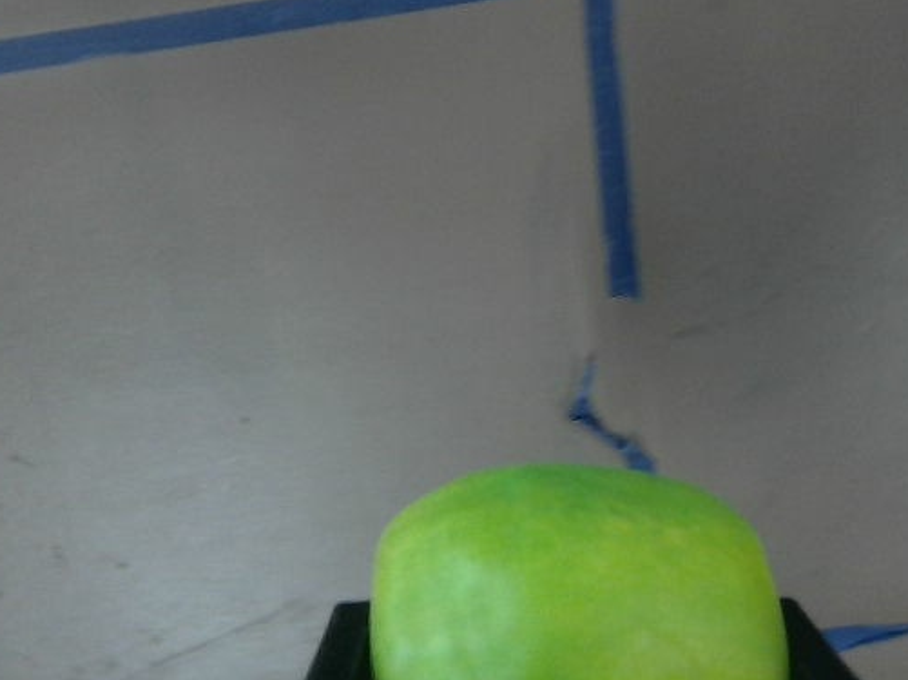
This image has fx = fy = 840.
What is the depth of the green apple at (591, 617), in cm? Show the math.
True span: about 6.7 cm
Edge pixels: (372, 617), (780, 617)
Span in pixels = 780 - 372 = 408 px
Distance from the camera = focal length * true span / span in pixels = 840 * 6.7 / 408 = 13.8 cm
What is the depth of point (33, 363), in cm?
28.0
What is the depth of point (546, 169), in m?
0.270
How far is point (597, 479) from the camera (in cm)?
15.3
